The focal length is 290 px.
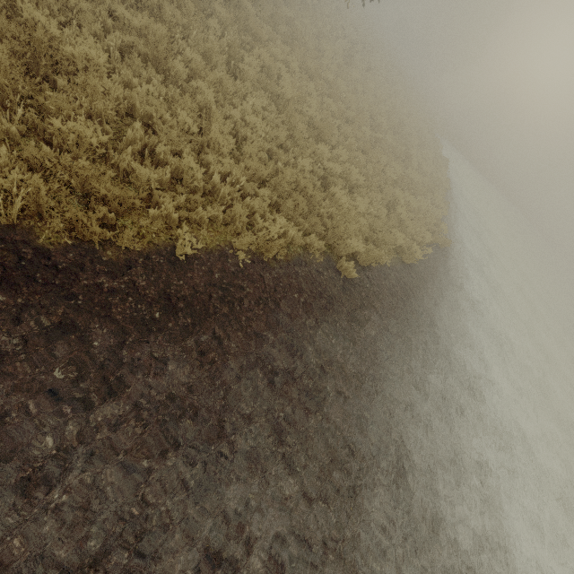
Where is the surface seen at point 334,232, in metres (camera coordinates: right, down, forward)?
(1.20, -1.38, 7.29)

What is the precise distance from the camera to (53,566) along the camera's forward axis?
8.39 ft

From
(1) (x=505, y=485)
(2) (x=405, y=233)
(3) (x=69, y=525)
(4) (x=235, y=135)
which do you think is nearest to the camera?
(3) (x=69, y=525)

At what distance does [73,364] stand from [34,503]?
1277mm

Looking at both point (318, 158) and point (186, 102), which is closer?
point (186, 102)

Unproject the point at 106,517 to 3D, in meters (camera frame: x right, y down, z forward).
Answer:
(-1.82, 2.32, 2.89)

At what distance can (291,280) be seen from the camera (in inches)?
241

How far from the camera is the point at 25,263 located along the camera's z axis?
339 centimetres

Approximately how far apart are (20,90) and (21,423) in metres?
4.38

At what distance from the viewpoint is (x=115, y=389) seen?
3.39 m

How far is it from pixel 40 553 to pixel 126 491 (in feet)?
2.39

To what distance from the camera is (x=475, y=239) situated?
1931 centimetres

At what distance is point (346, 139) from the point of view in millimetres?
10984

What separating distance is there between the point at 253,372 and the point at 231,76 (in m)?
8.67

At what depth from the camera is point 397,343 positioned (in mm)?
7551

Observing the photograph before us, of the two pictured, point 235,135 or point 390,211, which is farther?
point 390,211

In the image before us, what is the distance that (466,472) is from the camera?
6.93 metres

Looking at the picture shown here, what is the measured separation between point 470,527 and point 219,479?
6020mm

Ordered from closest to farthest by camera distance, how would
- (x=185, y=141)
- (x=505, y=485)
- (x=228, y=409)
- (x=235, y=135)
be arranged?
(x=228, y=409)
(x=185, y=141)
(x=235, y=135)
(x=505, y=485)

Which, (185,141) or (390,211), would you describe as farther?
(390,211)
